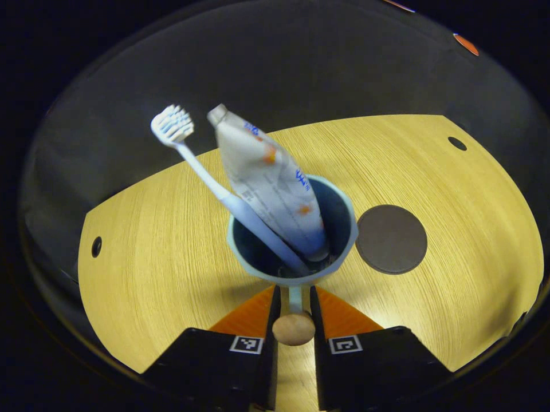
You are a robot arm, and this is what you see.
- measured depth of point x=390, y=289 (centimetres): 17
- lens-to-point x=378, y=270 distance (centimetres): 19
- closer to camera (point x=205, y=257 vs point x=195, y=149): point x=205, y=257
